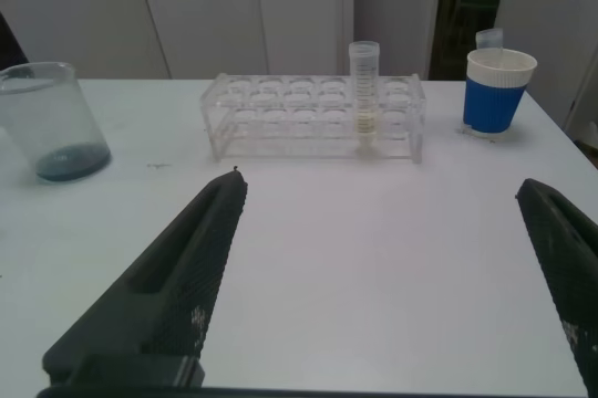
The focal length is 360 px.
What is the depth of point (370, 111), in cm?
38.6
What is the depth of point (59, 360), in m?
0.06
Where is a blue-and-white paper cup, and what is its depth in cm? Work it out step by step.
Pixel: (493, 84)
Edges: (496, 137), (503, 49)
Size in the image = sqrt((503 - 496)^2 + (137 - 49)^2) = 88 px
Actual size: about 10.6 cm
Depth = focal length * actual size / size in the image = 360 * 10.6 / 88 = 43.4 cm
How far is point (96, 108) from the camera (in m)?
0.53
